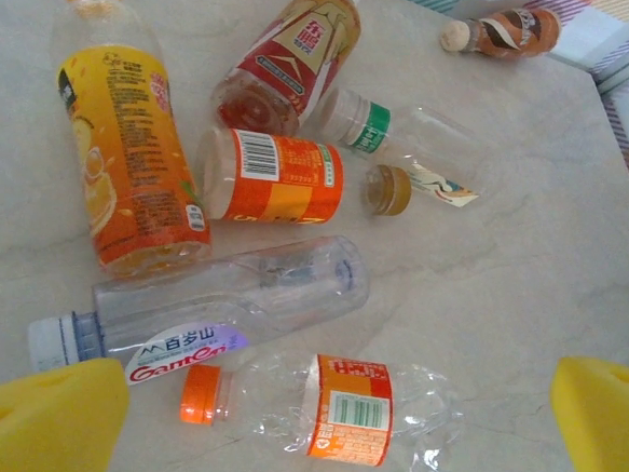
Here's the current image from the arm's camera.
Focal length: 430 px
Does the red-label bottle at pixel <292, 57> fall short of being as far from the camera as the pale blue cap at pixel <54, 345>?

No.

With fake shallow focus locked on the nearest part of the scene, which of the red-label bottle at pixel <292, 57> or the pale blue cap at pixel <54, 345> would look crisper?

The pale blue cap.

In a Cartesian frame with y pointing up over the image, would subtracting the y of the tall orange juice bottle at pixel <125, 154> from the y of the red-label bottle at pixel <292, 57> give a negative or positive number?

Positive.

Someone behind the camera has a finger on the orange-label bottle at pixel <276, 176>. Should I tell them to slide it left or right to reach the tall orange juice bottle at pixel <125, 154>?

Left.

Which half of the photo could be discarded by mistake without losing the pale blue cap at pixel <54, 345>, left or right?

Right.

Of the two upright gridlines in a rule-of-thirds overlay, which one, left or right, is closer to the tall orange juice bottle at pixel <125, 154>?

Left.

